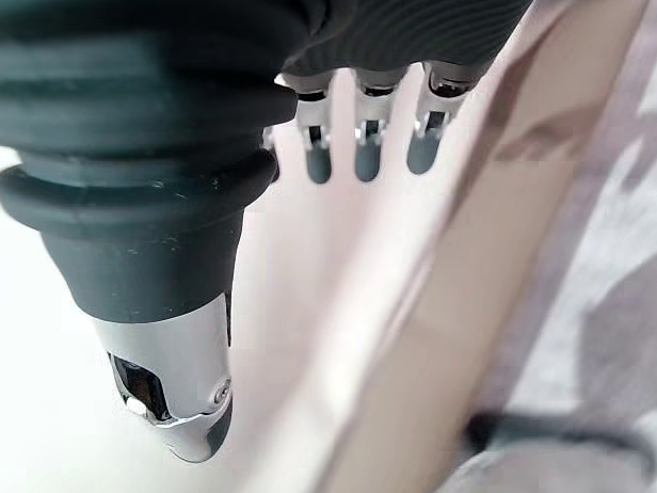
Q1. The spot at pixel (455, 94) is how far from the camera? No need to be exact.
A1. 14 cm

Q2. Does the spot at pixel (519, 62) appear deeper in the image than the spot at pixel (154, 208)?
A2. yes

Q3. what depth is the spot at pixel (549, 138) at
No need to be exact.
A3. 37 cm

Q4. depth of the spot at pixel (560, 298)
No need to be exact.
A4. 52 cm

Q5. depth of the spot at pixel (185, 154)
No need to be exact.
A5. 5 cm

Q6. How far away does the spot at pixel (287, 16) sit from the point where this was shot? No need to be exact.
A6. 5 cm

